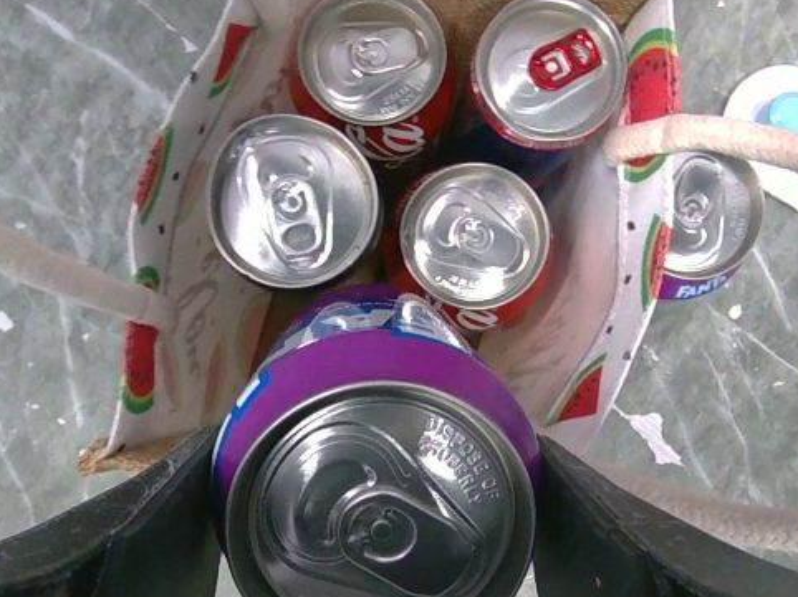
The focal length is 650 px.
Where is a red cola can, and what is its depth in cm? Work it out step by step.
Pixel: (469, 247)
Endpoints: (406, 194), (540, 289)
Span in the image = sqrt((540 - 406)^2 + (289 - 194)^2) = 164 px
Actual span ≈ 6.0 cm
Distance = focal length * actual span / span in the image = 650 * 6.0 / 164 = 23.8 cm
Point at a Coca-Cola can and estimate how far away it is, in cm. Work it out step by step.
Pixel: (370, 76)
Endpoints: (310, 14), (444, 126)
Span in the image = sqrt((444 - 310)^2 + (126 - 14)^2) = 175 px
Actual span ≈ 6.3 cm
Distance = focal length * actual span / span in the image = 650 * 6.3 / 175 = 23.4 cm
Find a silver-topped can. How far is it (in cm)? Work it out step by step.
Pixel: (293, 209)
Endpoints: (294, 116), (294, 288)
Span in the image = 288 - 116 = 172 px
Actual span ≈ 5.4 cm
Distance = focal length * actual span / span in the image = 650 * 5.4 / 172 = 20.4 cm
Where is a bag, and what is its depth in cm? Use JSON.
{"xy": [201, 326], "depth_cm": 25.8}
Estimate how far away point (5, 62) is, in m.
0.346
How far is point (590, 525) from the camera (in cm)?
10.2
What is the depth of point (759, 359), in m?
0.355
